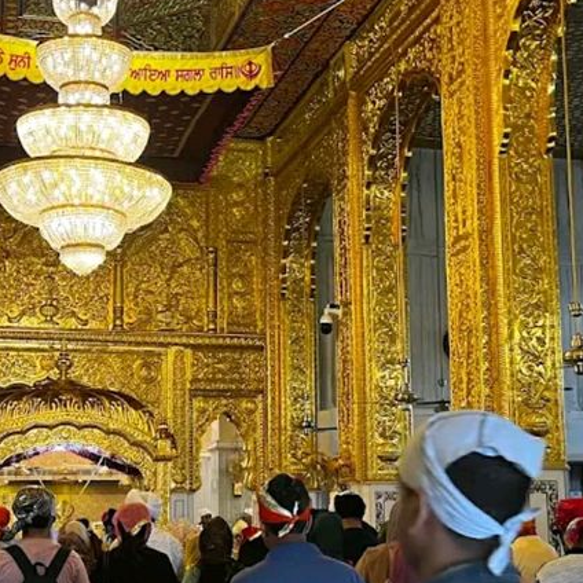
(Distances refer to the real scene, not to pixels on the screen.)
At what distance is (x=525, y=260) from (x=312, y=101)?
4897 millimetres

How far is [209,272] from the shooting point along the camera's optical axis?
13.4 m

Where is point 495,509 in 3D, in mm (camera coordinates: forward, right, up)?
(1564, 280, -298)

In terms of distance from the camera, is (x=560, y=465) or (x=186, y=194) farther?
(x=186, y=194)

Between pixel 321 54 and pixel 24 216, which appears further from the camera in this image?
pixel 321 54

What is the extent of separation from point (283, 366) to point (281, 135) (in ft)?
8.74

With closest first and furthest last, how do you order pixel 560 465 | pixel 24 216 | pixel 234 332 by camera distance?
pixel 560 465, pixel 24 216, pixel 234 332

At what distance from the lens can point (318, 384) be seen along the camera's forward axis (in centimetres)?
1505

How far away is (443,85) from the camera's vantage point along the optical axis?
851 centimetres

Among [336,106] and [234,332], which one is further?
[234,332]

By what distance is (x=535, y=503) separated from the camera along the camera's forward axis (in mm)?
7459

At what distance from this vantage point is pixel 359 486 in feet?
32.6

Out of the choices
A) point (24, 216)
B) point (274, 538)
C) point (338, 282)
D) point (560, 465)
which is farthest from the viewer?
point (338, 282)

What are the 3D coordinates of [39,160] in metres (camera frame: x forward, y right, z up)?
(8.49, -1.86, 0.97)

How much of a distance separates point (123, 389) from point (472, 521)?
1167cm

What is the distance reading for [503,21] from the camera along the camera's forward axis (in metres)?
7.71

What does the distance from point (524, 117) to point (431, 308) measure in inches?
286

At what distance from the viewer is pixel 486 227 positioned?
7.79 m

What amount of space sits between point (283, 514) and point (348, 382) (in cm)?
708

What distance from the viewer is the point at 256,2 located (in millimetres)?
10046

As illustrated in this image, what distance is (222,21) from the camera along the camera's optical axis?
10928 millimetres

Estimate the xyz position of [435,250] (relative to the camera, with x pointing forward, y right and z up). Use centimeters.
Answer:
(1500, 187, 52)

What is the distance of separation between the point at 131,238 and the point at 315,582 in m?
10.3
